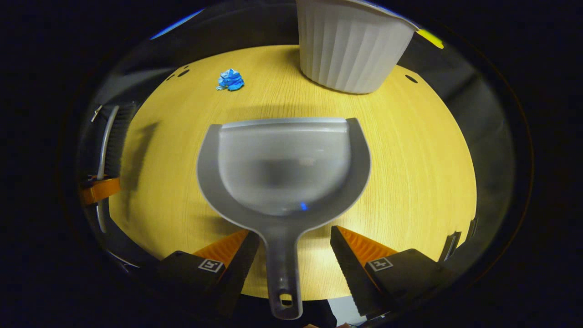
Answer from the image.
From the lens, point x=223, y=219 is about 15 centimetres away.
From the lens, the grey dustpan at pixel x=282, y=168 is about 17 centimetres away.
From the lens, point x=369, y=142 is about 18 centimetres away.
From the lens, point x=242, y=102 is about 21 centimetres away.
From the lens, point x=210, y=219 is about 15 centimetres away.
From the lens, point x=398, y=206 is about 15 centimetres away.
